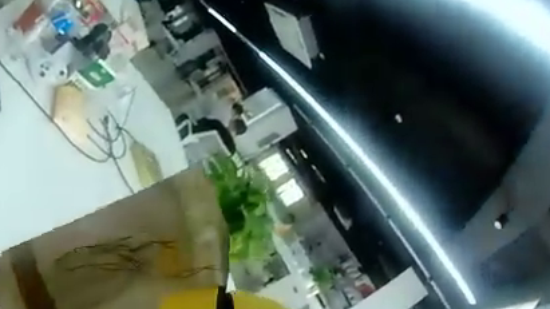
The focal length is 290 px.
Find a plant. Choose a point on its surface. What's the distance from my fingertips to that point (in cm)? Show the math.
Where the fingertips would meet: at (259, 268), depth ≈ 12.8 cm
Plant: at (242, 187), depth ≈ 83.9 cm
Ahead = object depth - fingertip depth = 83.9 - 12.8 = 71.1 cm
Right of the fingertips ≈ 0.9 cm
Down from the fingertips ≈ 5.1 cm
Total distance = √(ahead² + right² + down²) = √(71.1² + 0.9² + 5.1²) = 71.3 cm
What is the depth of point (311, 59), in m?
3.840
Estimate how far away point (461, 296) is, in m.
3.101
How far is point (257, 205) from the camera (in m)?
0.820
